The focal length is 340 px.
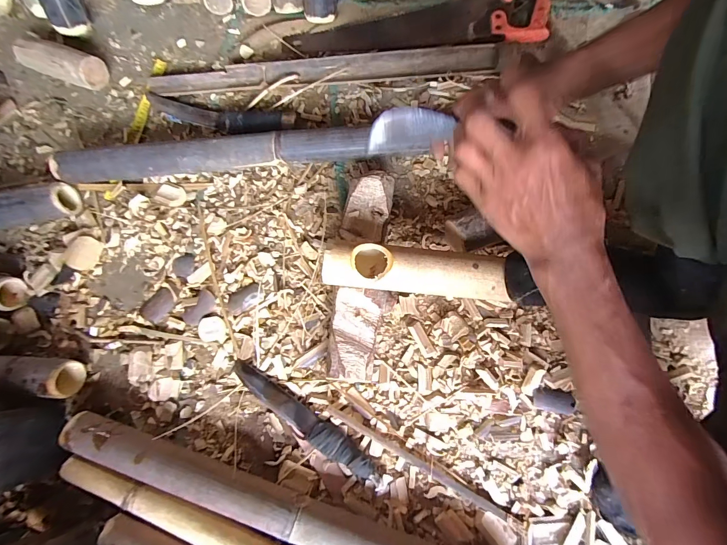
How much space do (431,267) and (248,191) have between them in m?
0.356

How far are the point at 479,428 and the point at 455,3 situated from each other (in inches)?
30.65

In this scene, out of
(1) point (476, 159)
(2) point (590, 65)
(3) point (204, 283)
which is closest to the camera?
(1) point (476, 159)

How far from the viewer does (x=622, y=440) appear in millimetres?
248

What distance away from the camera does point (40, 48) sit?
61.6 cm

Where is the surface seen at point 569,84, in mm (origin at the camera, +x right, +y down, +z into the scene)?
(225, -206, 377)

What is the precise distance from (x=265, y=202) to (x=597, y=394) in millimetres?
536

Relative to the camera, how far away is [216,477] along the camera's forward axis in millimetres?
472

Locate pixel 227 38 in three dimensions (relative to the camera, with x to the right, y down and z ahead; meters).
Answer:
(-0.265, -0.457, 0.673)

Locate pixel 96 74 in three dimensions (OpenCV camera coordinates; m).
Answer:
(-0.494, -0.367, 0.637)

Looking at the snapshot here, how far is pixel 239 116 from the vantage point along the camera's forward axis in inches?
24.03

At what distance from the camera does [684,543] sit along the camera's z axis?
0.696ft

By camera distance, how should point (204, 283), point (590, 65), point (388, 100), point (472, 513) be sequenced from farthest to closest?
point (388, 100) → point (204, 283) → point (472, 513) → point (590, 65)

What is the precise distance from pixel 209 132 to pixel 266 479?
592 millimetres

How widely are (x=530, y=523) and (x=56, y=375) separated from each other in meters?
0.717

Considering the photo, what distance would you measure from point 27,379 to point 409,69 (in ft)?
2.627

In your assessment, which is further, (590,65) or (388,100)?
(388,100)

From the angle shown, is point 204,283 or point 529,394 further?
point 204,283

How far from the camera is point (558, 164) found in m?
0.264

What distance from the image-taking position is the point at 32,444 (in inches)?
18.74

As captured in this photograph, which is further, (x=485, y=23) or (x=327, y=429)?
(x=485, y=23)

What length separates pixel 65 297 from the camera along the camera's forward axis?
0.575 m

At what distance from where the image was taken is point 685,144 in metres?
0.235
